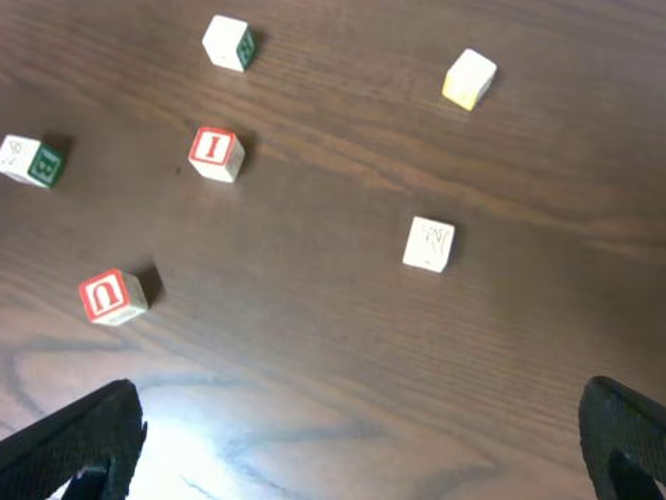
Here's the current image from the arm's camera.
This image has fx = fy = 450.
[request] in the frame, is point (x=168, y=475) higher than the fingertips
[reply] no
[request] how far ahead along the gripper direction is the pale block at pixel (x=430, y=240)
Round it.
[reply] approx. 23 centimeters
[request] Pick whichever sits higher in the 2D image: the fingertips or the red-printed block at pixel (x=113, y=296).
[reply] the red-printed block at pixel (x=113, y=296)
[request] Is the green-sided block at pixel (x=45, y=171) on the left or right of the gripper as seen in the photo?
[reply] left
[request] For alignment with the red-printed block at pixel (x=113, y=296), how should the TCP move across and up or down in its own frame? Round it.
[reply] left 17 centimeters, then down 9 centimeters
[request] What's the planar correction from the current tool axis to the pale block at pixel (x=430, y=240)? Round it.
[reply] right 5 centimeters, then down 6 centimeters
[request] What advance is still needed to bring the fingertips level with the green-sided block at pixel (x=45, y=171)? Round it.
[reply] approx. 29 centimeters
